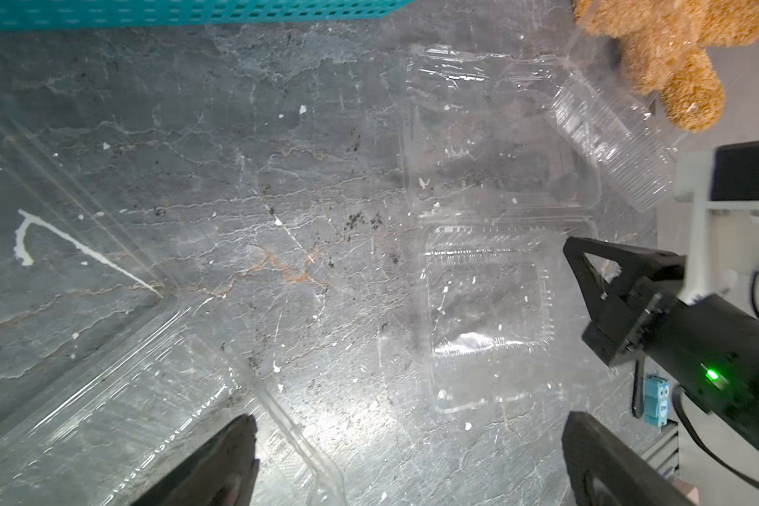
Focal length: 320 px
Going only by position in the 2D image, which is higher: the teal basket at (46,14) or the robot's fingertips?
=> The teal basket at (46,14).
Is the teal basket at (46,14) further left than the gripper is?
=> Yes
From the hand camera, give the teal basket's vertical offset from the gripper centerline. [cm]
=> 11 cm up.
